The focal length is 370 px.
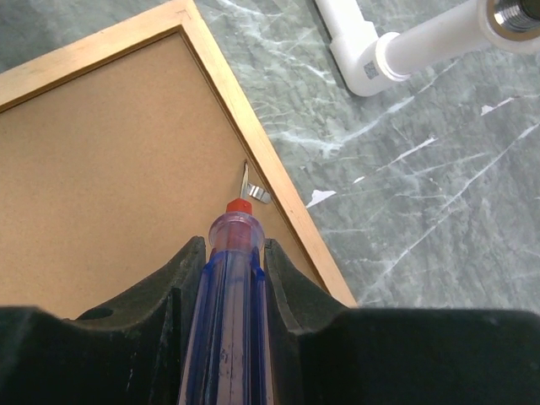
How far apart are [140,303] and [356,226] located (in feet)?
0.781

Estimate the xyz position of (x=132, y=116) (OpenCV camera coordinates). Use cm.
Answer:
(-8.4, -5.3, 22.0)

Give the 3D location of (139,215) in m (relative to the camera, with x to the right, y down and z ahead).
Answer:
(-0.081, 0.008, 0.222)

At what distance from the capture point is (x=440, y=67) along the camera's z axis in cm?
32.9

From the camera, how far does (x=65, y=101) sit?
0.673 feet

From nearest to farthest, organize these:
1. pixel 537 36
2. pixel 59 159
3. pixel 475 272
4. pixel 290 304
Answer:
pixel 290 304 → pixel 537 36 → pixel 59 159 → pixel 475 272

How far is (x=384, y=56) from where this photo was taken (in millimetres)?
244

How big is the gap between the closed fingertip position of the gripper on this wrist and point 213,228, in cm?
1.3

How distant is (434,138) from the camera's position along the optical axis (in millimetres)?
328

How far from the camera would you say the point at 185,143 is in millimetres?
232

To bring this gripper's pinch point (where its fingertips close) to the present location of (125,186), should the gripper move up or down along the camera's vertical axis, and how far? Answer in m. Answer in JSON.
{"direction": "up", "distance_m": 0.028}

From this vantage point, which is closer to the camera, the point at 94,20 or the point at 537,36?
the point at 537,36

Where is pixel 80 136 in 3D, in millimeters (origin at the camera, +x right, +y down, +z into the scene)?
(-112, -39, 209)

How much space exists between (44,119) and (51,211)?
53mm

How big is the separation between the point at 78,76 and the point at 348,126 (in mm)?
195

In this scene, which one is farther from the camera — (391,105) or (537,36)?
(391,105)

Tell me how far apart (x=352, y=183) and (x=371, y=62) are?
0.300 feet

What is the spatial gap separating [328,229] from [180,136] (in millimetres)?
133

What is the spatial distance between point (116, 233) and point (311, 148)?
15.2 cm

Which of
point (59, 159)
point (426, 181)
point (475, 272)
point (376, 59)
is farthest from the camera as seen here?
point (475, 272)

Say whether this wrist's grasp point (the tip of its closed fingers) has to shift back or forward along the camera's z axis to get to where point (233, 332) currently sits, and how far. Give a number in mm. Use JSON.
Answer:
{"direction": "back", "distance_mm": 48}

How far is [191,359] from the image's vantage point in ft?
0.318

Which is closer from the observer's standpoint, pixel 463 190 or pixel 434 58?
pixel 434 58

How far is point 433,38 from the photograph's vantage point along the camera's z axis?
20.8 cm

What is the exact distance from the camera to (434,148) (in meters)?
0.327

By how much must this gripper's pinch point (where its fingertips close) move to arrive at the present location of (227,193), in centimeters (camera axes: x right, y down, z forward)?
(-1.4, -2.4, 9.5)

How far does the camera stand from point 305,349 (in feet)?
0.153
